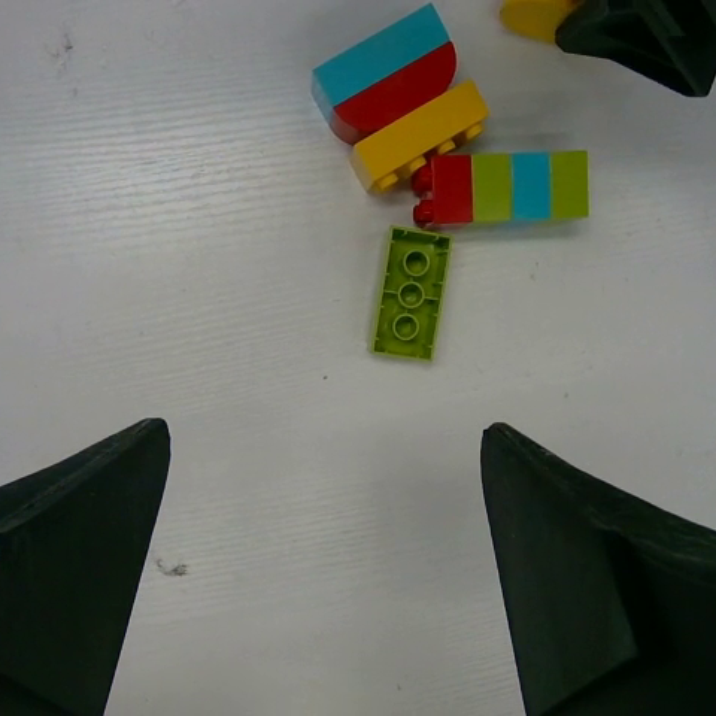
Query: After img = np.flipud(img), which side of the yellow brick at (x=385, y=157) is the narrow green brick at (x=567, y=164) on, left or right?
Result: right
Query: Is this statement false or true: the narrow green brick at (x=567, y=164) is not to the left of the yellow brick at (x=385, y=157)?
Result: true
